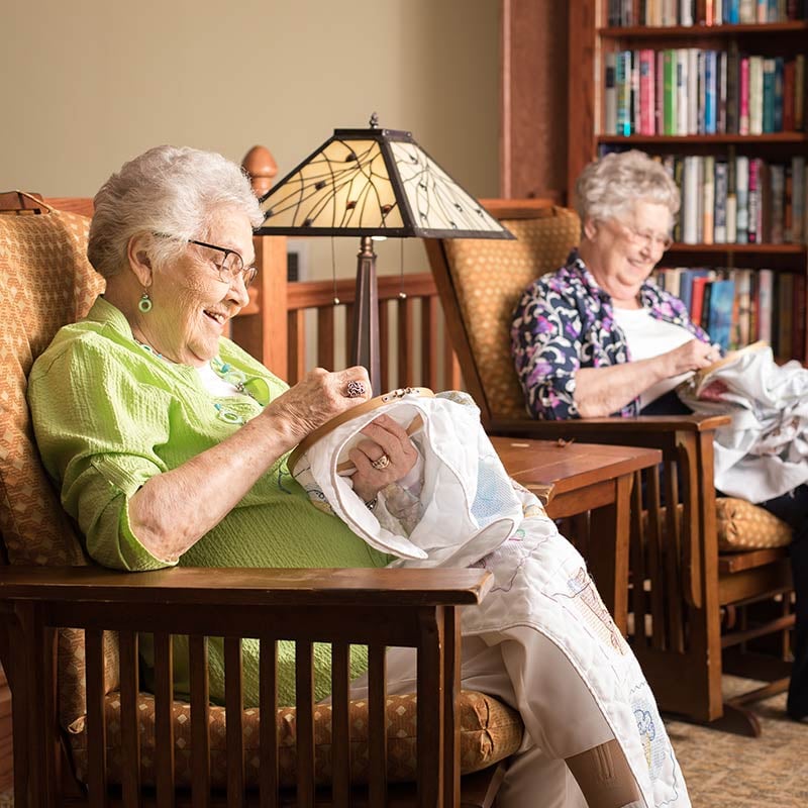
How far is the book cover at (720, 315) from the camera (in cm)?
716.1
